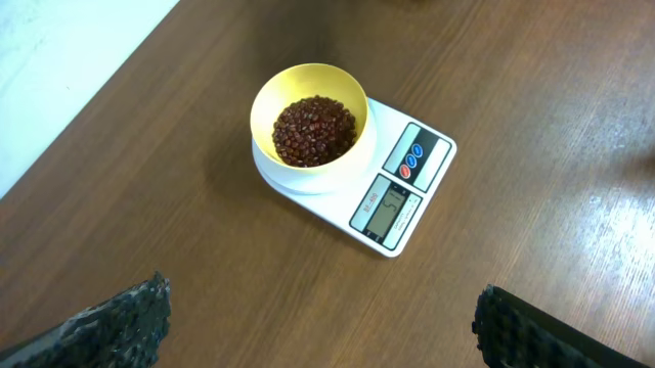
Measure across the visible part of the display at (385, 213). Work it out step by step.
Physical span ~ 5.1 cm
Edges: (374, 232), (398, 193)
Span in pixels = sqrt((398 - 374)**2 + (232 - 193)**2) = 46 px
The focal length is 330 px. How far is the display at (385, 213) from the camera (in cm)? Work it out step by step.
Depth = focal length * physical span / span in pixels = 330 * 5.1 / 46 = 36.6 cm
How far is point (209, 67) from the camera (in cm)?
47.3
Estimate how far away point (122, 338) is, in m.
0.07
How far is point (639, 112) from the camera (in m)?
0.38
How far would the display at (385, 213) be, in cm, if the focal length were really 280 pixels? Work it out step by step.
Depth = focal length * physical span / span in pixels = 280 * 5.1 / 46 = 31.0 cm
